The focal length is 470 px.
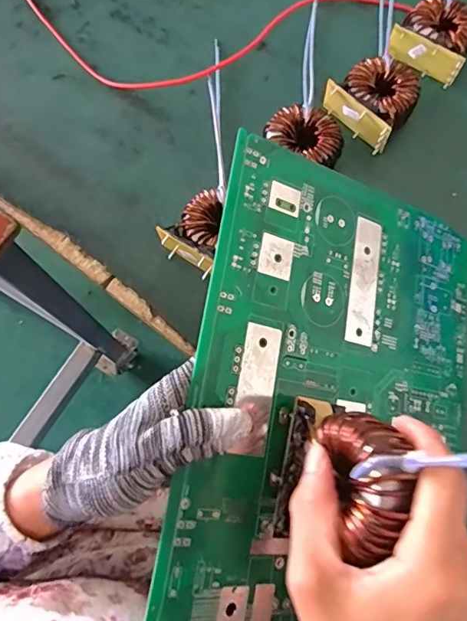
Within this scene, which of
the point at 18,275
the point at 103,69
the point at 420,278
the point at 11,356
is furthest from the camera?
the point at 11,356

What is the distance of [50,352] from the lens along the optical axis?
1202 millimetres

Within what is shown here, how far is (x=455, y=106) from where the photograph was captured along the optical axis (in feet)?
1.482

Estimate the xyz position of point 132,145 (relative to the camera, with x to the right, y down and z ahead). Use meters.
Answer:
(-0.098, -0.161, 0.445)

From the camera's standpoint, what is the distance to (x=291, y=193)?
0.304 meters

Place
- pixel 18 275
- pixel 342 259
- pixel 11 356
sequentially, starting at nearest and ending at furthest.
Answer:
pixel 342 259, pixel 18 275, pixel 11 356

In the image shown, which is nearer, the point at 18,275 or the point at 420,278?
the point at 420,278

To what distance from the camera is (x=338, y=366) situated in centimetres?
31.1

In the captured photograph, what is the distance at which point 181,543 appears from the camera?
256 mm

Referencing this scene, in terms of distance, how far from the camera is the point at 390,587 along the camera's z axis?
20.6 cm

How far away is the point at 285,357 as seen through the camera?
292mm

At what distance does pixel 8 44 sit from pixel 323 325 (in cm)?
44.5

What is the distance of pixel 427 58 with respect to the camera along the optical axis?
43.5 centimetres

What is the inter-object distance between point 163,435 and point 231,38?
1.407ft

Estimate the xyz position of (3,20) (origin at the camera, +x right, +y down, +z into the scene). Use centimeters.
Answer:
(-24.9, -31.5, 49.0)

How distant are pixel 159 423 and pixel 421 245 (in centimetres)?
24.0

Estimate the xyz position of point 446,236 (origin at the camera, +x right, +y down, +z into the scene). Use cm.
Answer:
(17.3, -6.1, 37.2)

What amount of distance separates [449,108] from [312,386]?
33.8cm

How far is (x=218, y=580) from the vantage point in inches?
10.42

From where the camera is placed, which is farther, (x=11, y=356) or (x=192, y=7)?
(x=11, y=356)

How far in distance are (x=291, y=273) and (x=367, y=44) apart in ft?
1.120

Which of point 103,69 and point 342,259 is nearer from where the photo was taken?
point 342,259

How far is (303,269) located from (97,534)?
314 millimetres
